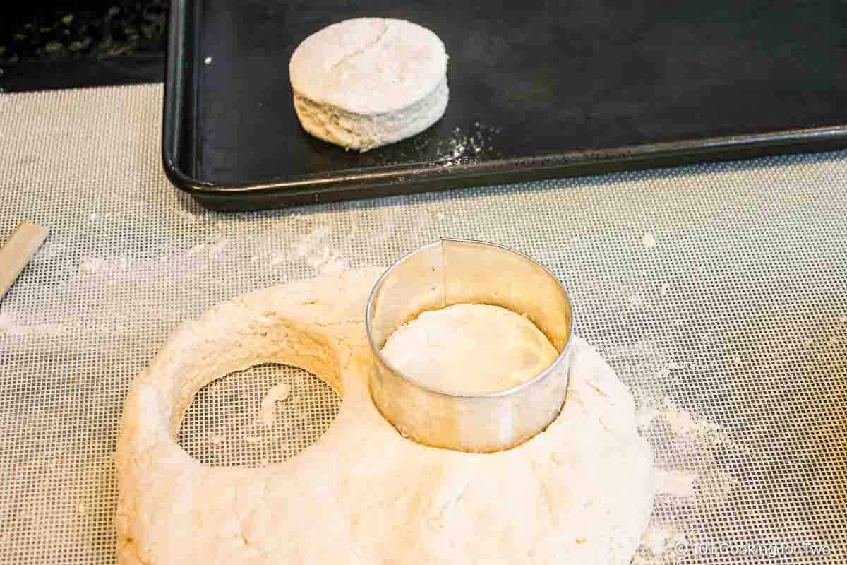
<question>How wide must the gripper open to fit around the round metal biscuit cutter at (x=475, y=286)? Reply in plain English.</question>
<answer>Edge to edge, the round metal biscuit cutter at (x=475, y=286) spans 7.2 cm.</answer>
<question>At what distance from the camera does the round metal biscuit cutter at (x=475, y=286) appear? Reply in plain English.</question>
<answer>The camera is separated from the round metal biscuit cutter at (x=475, y=286) by 47.0 cm.</answer>
